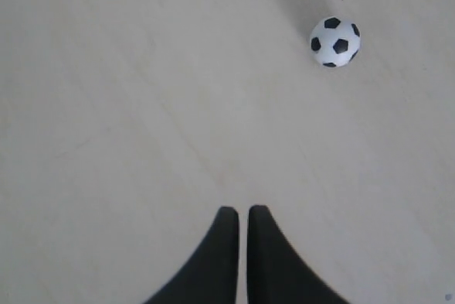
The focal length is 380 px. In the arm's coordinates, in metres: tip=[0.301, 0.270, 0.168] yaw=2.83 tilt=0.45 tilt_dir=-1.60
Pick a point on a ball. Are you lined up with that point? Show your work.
Ball: at (334, 41)
Going straight down, the gripper lands at: (269, 191)
Offset right in the image ≈ 0.044 m
Offset up in the image ≈ 0.105 m
Image right, in the arm's axes = (cos(yaw), sin(yaw)) = (cos(2.83), sin(2.83)) = (-0.952, 0.307)
Image up, in the arm's axes = (-sin(yaw), cos(yaw)) = (-0.307, -0.952)
Move = offset right * image right + offset up * image up = 0.044 * (-0.952, 0.307) + 0.105 * (-0.307, -0.952) = (-0.074, -0.086) m
Target = tip + move = (0.301, 0.270) + (-0.074, -0.086) = (0.227, 0.184) m
Distance to move = sqrt((-0.074)^2 + (-0.086)^2) = 0.113 m
Lined up (within 0.02 m)? 0.113 >= 0.02, so no
